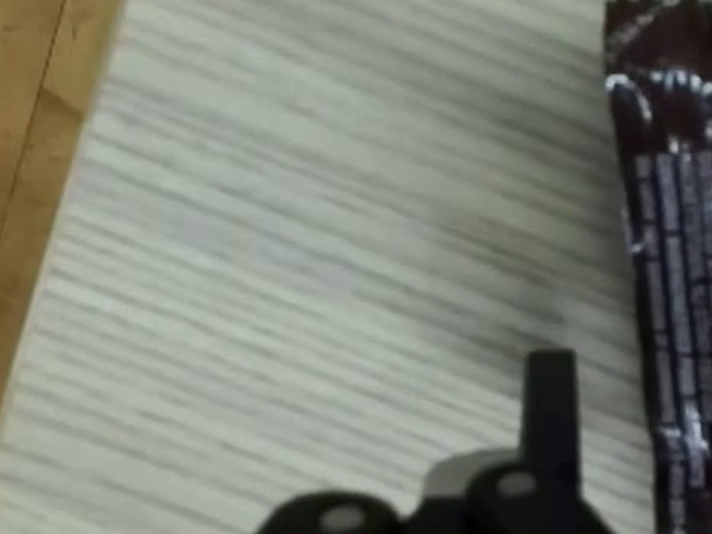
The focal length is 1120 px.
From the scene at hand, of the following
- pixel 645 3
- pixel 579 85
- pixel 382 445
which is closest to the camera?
pixel 645 3

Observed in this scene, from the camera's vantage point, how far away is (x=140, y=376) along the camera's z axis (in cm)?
18.9

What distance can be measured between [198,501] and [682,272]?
0.316 ft

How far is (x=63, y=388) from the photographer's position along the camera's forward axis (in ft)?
0.63

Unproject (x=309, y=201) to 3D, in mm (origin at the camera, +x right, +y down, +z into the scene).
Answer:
(-7, -10, 174)

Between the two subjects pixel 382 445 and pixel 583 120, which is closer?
pixel 583 120

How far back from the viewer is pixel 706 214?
5.26 inches

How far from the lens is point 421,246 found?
172 mm

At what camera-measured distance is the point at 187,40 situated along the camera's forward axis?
0.17 meters

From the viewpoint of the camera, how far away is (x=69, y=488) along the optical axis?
199 mm

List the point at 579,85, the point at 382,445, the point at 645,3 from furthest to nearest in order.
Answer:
the point at 382,445, the point at 579,85, the point at 645,3

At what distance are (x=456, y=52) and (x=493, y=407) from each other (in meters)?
0.06

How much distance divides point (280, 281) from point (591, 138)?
5.3 cm

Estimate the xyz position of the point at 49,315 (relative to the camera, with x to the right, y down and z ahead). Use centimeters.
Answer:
(-4.7, 0.8, 18.9)

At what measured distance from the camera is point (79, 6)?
950 mm

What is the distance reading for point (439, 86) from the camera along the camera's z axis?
0.537ft

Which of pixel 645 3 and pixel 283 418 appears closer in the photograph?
pixel 645 3

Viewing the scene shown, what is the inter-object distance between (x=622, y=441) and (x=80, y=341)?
3.47 inches

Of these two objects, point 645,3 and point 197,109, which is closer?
point 645,3

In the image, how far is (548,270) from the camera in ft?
0.56

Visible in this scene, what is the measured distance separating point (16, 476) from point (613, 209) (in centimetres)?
11.0

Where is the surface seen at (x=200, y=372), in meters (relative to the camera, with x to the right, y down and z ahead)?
(-0.024, 0.017, 0.187)
